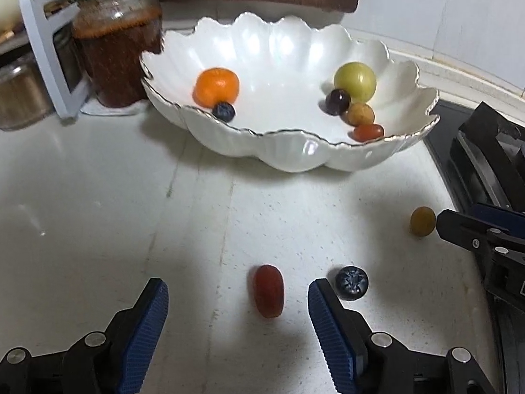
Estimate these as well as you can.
Question: Measure the red grape at pixel (268, 290) for me, longest side.
Answer: Approx. 3.1cm.

Question: Am I right that the red grape at pixel (268, 290) is wider than 4cm?
Answer: Nope.

Question: Not the pixel distance, the real one: how far is the red grape at pixel (268, 290) from the counter at pixel (62, 219)?
Answer: Approx. 17.3cm.

Question: I want the one farther from the camera, the red grape at pixel (268, 290) or the counter at pixel (62, 219).
Answer: The counter.

